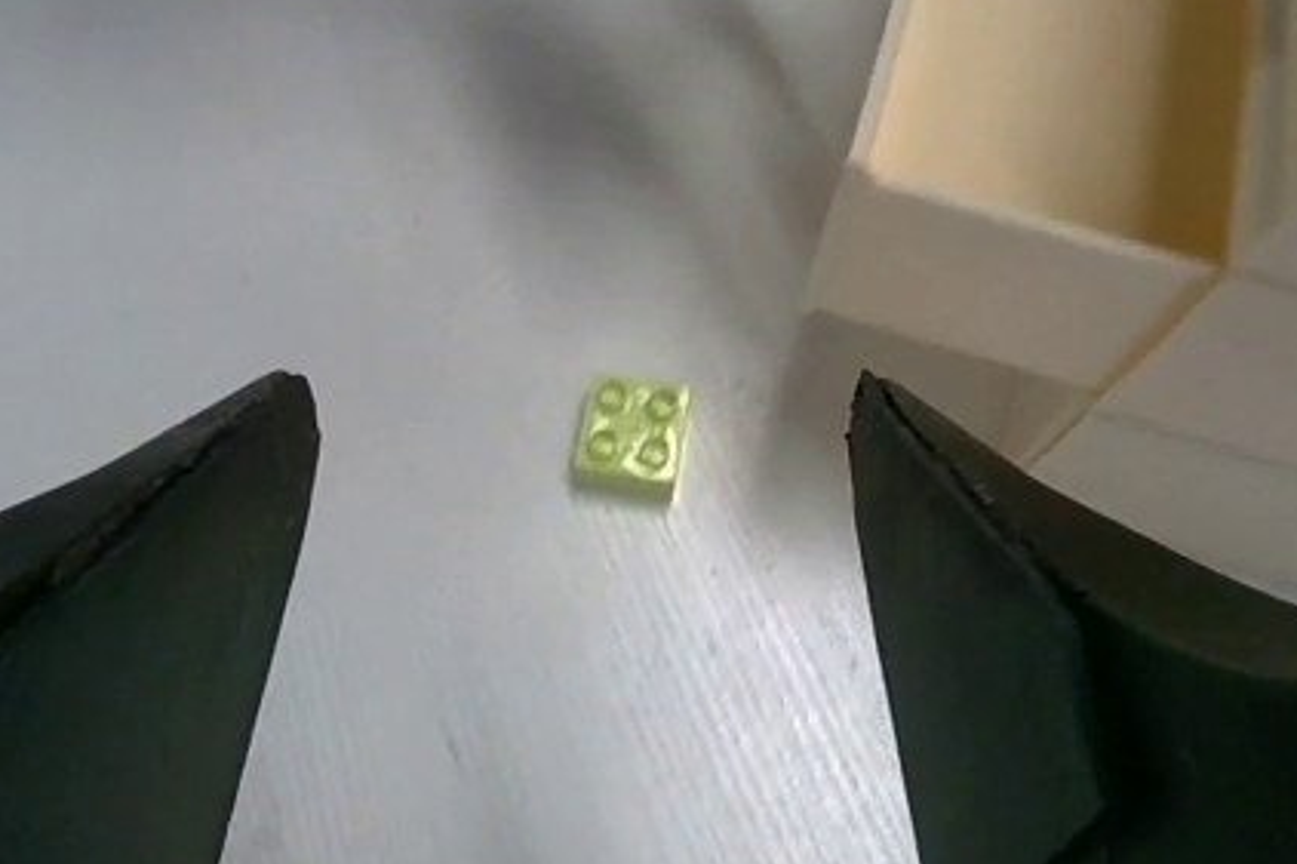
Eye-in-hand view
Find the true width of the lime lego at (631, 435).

Roughly 3.3 cm.

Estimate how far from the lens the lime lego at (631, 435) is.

Roughly 37.3 cm.

